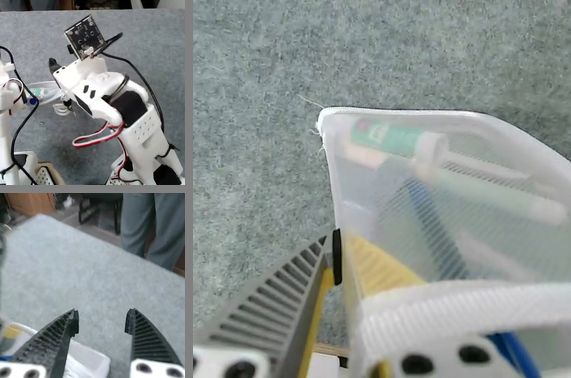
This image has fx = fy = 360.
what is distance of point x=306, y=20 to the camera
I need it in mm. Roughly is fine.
245 millimetres
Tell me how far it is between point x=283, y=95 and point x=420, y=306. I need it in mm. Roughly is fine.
212 millimetres
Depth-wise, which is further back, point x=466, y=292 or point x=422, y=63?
point x=422, y=63
